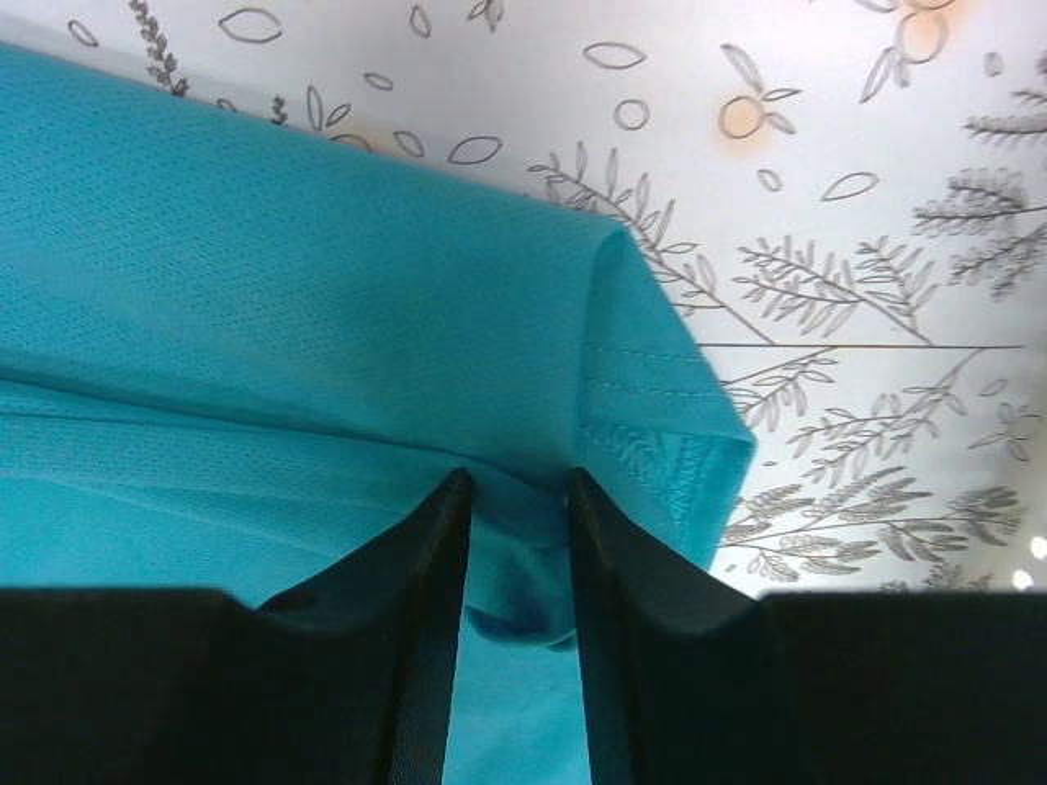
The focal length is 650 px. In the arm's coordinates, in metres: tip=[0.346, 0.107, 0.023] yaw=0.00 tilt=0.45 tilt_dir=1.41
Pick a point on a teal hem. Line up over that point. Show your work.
Teal hem: pixel (328, 295)
Going straight down, the gripper lands at: (518, 482)
Offset right in the image ~ -0.038 m
Offset up in the image ~ 0.046 m
Image right, in the arm's axes = (cos(yaw), sin(yaw)) = (cos(0.00), sin(0.00)) = (1.000, 0.000)
Image up, in the arm's axes = (-sin(yaw), cos(yaw)) = (0.000, 1.000)
Move = offset right * image right + offset up * image up = -0.038 * (1.000, 0.000) + 0.046 * (0.000, 1.000) = (-0.038, 0.046) m
New position = tip + move = (0.346, 0.107) + (-0.038, 0.046) = (0.308, 0.153) m
Distance to move = sqrt((-0.038)**2 + 0.046**2) = 0.060 m
Lined up already (within 0.02 m)? 0.060 >= 0.02, so no
